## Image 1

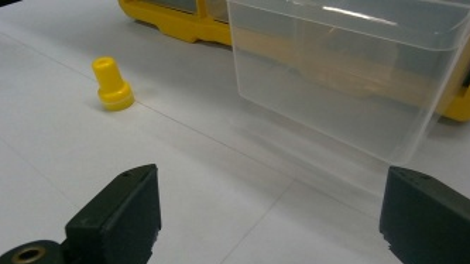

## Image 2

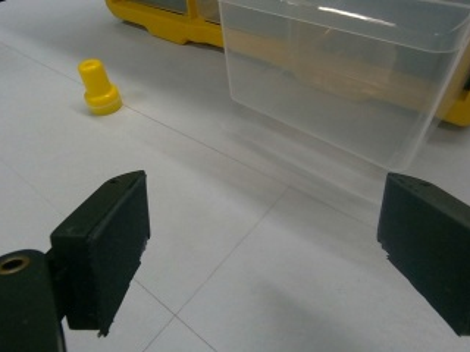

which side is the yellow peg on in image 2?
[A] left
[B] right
A
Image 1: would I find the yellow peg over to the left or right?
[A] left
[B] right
A
